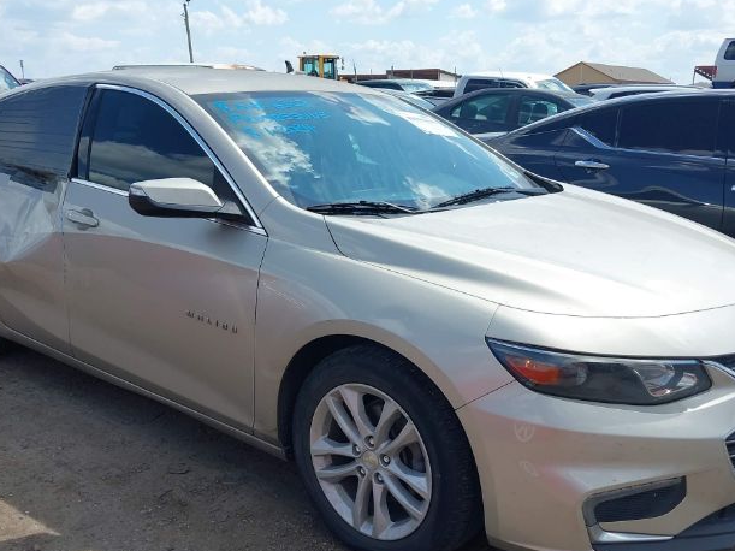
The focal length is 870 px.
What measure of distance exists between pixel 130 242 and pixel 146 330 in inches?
14.6

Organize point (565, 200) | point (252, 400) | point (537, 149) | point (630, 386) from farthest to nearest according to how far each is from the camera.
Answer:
point (537, 149), point (565, 200), point (252, 400), point (630, 386)

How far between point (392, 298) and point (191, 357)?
3.39 ft

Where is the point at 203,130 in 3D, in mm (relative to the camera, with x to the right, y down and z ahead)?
(-646, -571, 3444)

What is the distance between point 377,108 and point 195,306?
1.35 m

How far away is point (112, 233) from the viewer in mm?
3682

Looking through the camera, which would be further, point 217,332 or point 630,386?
point 217,332

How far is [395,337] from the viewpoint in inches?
106

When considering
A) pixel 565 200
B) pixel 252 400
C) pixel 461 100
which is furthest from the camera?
pixel 461 100

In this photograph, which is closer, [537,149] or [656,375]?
[656,375]

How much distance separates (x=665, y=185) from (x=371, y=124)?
121 inches

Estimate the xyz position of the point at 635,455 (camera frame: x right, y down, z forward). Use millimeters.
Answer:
(751, 503, 2412)

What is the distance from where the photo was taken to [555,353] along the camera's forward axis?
247 centimetres

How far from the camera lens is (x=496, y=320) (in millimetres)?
2562

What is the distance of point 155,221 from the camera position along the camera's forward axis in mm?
3520

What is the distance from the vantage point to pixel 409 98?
189 inches

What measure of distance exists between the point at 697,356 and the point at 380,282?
38.8 inches

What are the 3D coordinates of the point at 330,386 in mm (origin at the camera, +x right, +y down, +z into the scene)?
(-126, 376, 2913)

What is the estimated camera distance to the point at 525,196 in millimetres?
3814

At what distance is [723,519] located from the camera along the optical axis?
8.43 feet

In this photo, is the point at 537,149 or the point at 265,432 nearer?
the point at 265,432

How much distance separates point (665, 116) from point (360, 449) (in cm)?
443

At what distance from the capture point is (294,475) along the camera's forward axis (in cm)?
363
